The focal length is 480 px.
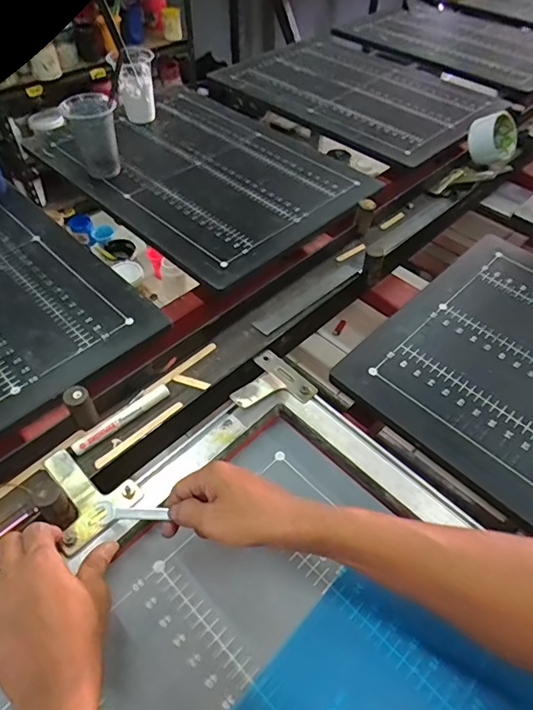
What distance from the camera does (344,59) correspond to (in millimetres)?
1276

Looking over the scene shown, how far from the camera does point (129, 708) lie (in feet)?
1.22

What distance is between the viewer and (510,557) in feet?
1.07

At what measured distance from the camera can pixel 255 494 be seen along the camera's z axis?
0.36 metres

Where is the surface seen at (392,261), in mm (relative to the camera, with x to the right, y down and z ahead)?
(246, -183, 926)

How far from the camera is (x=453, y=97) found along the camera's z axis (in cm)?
113.7

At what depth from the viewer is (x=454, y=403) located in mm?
560

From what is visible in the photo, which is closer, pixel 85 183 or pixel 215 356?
pixel 215 356

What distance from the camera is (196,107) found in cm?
108.6

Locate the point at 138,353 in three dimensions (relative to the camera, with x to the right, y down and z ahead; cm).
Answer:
(-16.9, -0.2, 62.6)

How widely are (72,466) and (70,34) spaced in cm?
202.7

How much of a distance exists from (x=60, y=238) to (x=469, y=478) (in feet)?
2.22

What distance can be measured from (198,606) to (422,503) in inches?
8.87

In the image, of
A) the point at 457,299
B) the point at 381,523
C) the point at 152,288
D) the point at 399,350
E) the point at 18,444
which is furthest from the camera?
the point at 152,288

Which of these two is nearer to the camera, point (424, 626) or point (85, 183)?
point (424, 626)

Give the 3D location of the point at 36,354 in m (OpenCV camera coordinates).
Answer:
(-0.289, 0.000, 0.595)

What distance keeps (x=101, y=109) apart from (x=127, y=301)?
374 millimetres

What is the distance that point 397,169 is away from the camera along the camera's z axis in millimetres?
935

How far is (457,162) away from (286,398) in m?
0.64

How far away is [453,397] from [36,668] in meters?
0.48

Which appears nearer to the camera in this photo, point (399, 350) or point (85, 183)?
point (399, 350)

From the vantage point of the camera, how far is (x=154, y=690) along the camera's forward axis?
0.38m

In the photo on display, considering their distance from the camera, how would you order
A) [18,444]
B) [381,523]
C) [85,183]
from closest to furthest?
1. [381,523]
2. [18,444]
3. [85,183]
